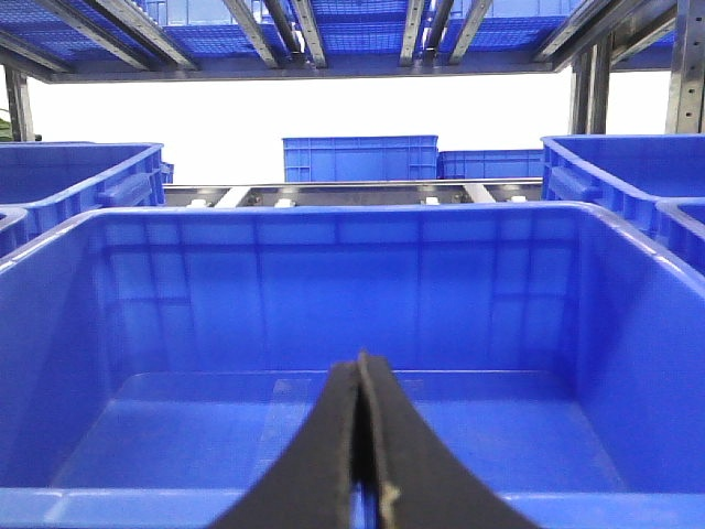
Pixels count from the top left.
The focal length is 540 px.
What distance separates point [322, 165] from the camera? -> ~1.53 meters
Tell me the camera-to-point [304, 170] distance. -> ~1.53 meters
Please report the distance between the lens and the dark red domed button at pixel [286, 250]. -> I can't see the dark red domed button here.
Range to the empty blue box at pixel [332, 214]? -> ~0.45 meters
